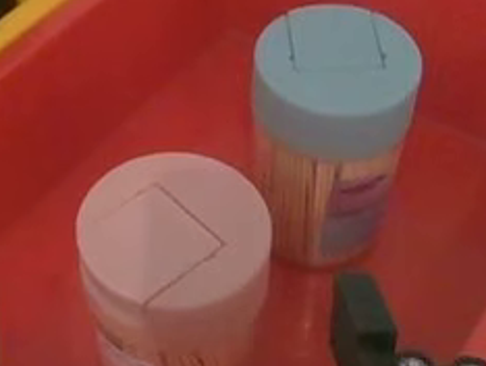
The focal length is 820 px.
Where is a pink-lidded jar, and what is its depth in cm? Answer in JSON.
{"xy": [175, 223], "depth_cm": 20.3}
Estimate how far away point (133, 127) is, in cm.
33.1
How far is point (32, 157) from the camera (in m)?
0.296
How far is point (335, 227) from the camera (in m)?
0.263
